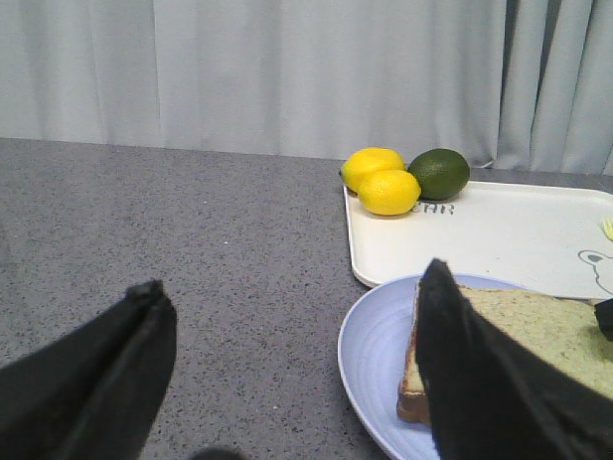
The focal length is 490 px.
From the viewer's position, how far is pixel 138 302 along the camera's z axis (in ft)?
0.305

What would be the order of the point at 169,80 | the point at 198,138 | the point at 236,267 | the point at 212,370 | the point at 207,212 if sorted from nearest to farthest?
the point at 212,370 → the point at 236,267 → the point at 207,212 → the point at 169,80 → the point at 198,138

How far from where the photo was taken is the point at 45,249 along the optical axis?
498 mm

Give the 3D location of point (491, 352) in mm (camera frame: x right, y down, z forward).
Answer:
(31, 21, 84)

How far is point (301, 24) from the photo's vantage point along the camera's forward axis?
0.677 m

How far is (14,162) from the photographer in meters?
0.685

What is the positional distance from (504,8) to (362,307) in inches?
19.46

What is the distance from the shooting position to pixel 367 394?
1.128 ft

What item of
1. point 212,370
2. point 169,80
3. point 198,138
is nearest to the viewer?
point 212,370

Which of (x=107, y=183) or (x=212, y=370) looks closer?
(x=212, y=370)

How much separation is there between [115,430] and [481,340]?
6.4 cm

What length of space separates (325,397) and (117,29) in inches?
22.83

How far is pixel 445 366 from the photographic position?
9.9 cm

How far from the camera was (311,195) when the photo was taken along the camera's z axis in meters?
0.651

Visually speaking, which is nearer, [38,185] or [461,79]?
[38,185]

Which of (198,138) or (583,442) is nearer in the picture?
(583,442)

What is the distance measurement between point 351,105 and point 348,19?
0.124 meters

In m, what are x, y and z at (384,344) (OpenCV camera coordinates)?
(0.063, 0.091, 0.395)

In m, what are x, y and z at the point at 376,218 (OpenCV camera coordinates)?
(0.086, -0.015, 0.601)

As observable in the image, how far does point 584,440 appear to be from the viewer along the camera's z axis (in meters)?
0.066

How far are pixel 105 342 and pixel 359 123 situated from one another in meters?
0.705

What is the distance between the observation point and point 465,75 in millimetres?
706

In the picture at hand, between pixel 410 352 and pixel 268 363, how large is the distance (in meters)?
0.108
